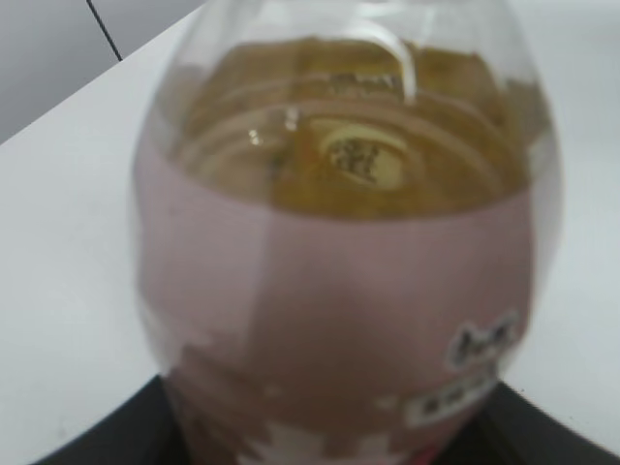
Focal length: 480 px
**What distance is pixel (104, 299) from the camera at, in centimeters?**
26.0 cm

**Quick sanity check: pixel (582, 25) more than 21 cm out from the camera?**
yes

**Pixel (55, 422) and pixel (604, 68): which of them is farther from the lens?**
pixel (604, 68)

